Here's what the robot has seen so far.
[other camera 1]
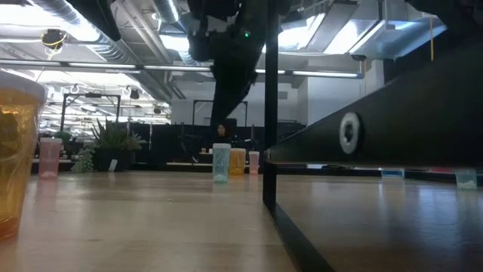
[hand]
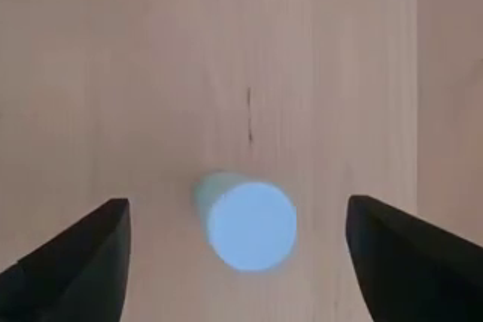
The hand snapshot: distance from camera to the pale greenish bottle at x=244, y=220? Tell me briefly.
Approximately 144 mm.
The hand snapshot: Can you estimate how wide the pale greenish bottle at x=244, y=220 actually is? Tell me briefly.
Close to 27 mm.
